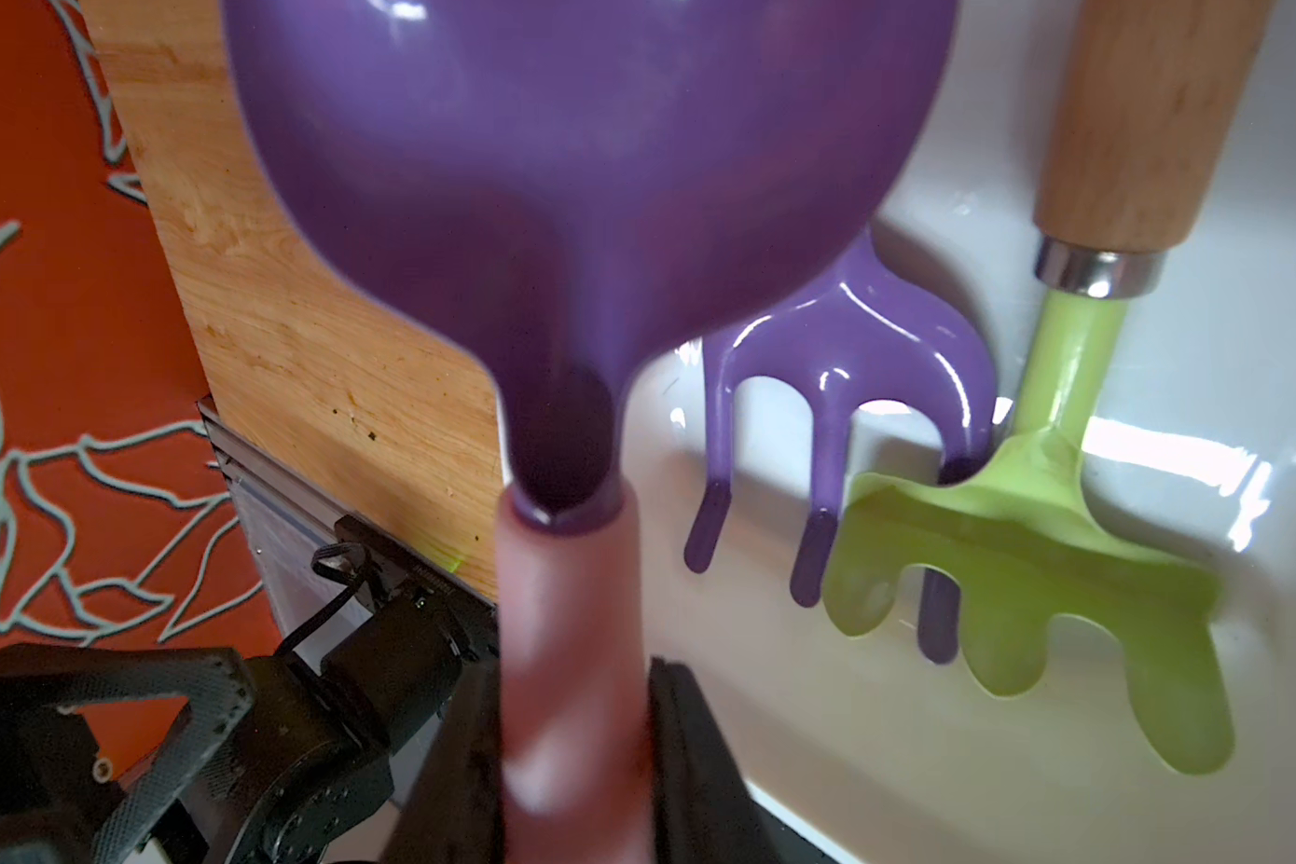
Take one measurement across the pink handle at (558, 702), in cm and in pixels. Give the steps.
Real span ≈ 1.7 cm
Endpoints: (501, 704), (647, 701)
Span in the image = √((647 − 501)² + (704 − 701)²) = 146 px
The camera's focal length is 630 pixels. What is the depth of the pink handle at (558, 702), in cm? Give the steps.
Depth = focal length × real span ÷ span in the image = 630 × 1.7 ÷ 146 = 7.3 cm
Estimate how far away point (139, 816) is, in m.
0.161
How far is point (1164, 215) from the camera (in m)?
0.104
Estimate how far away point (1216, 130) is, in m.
0.099
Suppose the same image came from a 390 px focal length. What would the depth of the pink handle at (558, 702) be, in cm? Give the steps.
Depth = focal length × real span ÷ span in the image = 390 × 1.7 ÷ 146 = 4.5 cm
